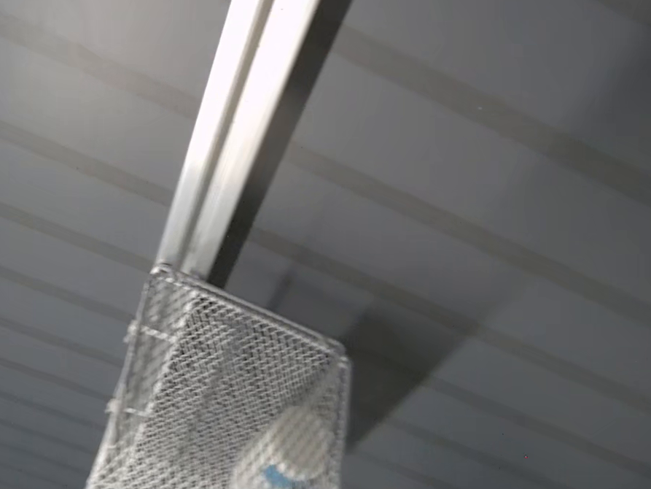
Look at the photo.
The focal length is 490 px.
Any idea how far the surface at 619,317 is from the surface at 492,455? 157 millimeters
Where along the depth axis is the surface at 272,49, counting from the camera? 193 millimeters
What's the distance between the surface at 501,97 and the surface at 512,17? 31 millimeters
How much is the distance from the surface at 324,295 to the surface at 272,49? 153 millimeters
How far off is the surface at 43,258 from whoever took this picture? 305 millimeters
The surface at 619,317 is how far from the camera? 298 millimeters
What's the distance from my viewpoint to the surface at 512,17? 205 millimeters
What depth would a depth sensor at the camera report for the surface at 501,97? 224 millimeters
